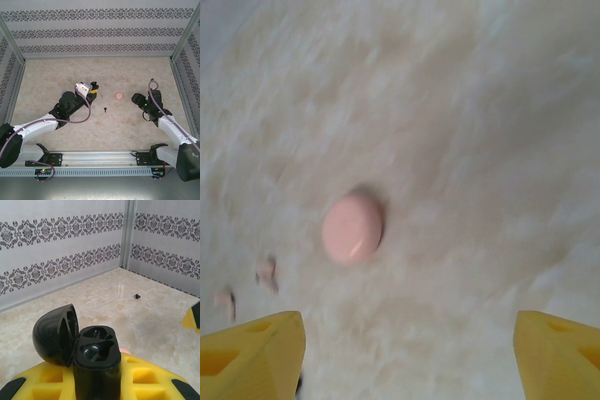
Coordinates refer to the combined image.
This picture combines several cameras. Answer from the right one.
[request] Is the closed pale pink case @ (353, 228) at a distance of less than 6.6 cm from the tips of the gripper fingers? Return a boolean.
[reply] False
